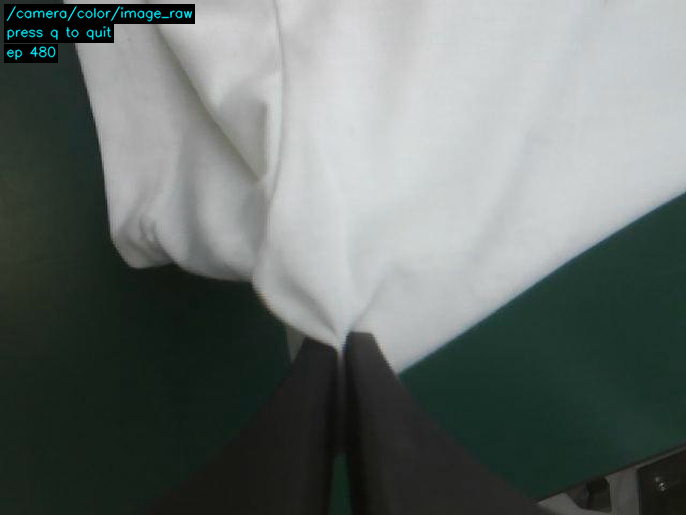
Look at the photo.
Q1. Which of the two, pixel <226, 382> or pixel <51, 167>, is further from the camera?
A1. pixel <226, 382>

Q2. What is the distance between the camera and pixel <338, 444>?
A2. 11.1 centimetres

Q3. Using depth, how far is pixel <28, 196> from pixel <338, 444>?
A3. 12.4 centimetres

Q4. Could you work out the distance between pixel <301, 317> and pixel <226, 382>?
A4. 9.5 centimetres

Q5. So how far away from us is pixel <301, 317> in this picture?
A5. 11.8 centimetres

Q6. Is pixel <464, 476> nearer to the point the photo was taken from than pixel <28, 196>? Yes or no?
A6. yes

